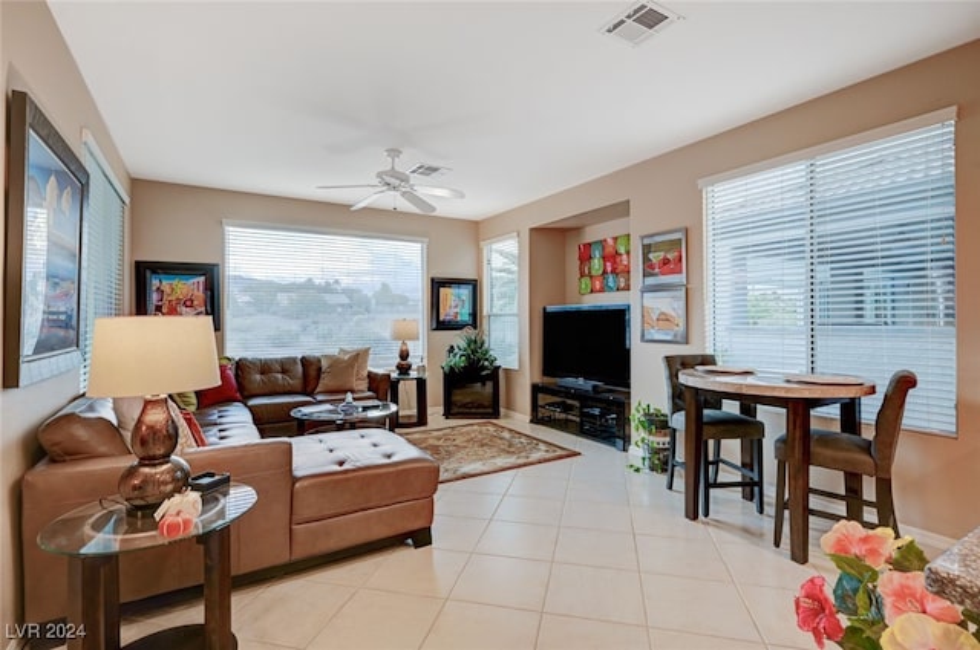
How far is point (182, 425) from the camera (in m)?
2.430
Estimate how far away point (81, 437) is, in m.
1.941
